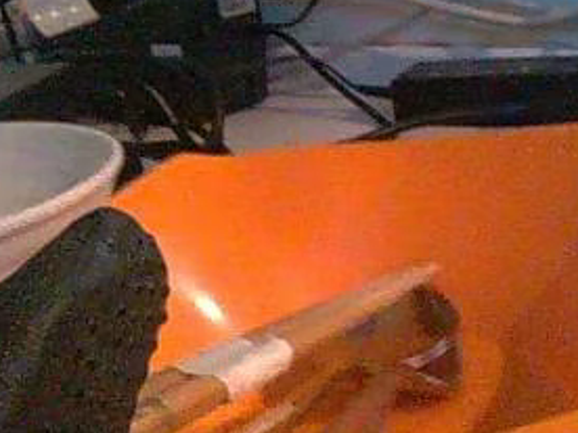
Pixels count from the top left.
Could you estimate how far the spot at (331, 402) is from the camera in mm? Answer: 209mm
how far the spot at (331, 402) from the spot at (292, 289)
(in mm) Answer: 81mm
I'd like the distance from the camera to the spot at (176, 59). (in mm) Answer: 584mm
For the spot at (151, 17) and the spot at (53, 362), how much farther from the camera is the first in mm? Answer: 510mm
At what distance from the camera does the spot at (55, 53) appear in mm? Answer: 593mm
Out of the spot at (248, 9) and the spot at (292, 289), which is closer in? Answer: the spot at (292, 289)
